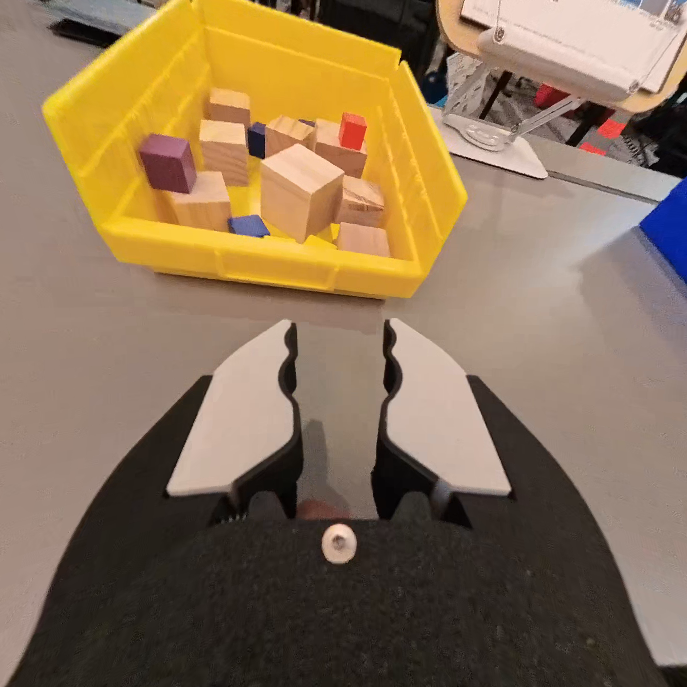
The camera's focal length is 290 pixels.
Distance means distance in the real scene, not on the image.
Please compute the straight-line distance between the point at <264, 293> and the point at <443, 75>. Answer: 100.3 inches.
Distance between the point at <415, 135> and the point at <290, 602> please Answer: 11.8 inches.
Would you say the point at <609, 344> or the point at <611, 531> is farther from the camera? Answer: The point at <609, 344>.
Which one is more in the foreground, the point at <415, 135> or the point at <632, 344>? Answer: The point at <415, 135>.
